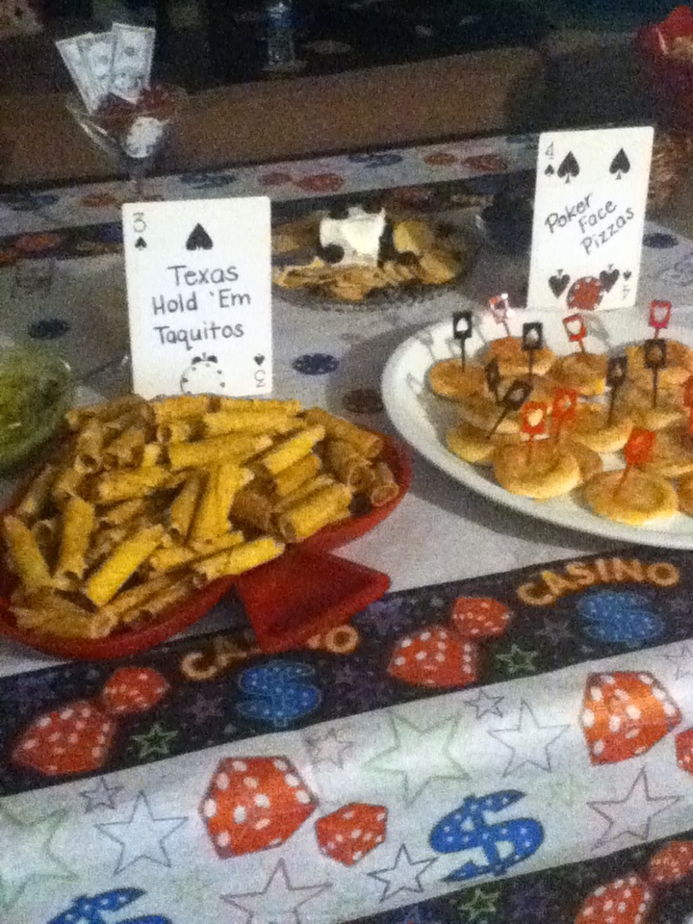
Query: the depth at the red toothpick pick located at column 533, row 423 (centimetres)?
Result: 126.0
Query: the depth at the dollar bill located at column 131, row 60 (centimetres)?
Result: 157.1
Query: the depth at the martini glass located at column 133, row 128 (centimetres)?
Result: 151.0
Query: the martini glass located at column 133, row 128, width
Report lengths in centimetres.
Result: 11.0
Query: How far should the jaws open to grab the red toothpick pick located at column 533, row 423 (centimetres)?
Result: 2.1
